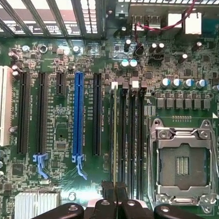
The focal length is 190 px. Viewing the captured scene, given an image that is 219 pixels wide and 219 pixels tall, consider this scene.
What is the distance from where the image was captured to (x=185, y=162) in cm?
21.4

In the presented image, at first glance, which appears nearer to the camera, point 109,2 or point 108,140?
point 109,2

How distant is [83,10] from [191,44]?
5.18 inches

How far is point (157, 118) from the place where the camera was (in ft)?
0.716

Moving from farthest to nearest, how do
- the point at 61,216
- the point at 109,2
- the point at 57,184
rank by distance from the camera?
the point at 57,184 > the point at 109,2 > the point at 61,216

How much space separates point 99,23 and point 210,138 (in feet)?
0.559

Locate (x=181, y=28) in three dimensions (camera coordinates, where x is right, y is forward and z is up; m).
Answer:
(0.075, 0.203, 0.085)

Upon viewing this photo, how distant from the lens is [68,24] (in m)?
0.195

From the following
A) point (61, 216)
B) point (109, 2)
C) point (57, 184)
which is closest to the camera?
point (61, 216)

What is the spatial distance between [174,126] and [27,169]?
0.171 m

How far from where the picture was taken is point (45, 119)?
21.4 cm

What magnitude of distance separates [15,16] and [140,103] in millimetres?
153

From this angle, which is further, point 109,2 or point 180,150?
point 180,150

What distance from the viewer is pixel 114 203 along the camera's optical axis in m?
0.099

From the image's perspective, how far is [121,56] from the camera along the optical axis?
0.224 metres

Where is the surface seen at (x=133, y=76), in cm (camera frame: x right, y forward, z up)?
(2.8, 22.2, 3.8)

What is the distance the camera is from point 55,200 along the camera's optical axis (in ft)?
0.664

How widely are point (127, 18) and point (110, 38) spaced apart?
0.094 feet

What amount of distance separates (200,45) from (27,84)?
19.6 centimetres

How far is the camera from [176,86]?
0.217 m

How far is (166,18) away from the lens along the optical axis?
8.15 inches

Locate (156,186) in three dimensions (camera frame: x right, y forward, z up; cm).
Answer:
(5.1, 20.9, -8.4)
